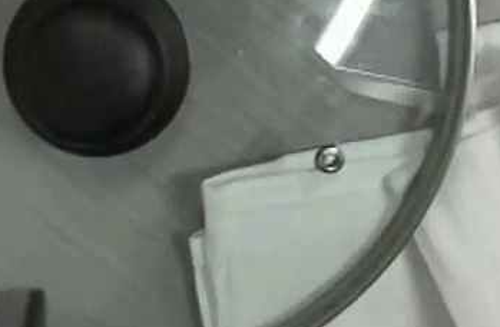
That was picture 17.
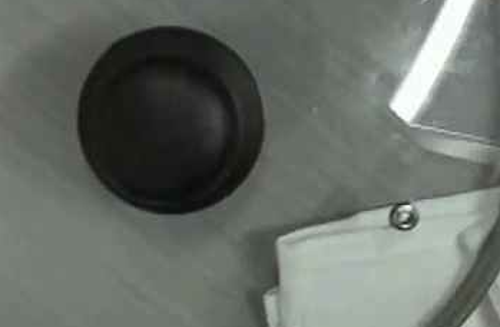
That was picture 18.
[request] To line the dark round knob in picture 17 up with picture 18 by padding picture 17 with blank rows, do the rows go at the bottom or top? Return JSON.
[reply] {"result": "top"}
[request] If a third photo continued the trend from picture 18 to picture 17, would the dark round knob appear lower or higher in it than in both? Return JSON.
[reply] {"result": "higher"}
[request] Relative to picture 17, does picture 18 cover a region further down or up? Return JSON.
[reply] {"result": "up"}
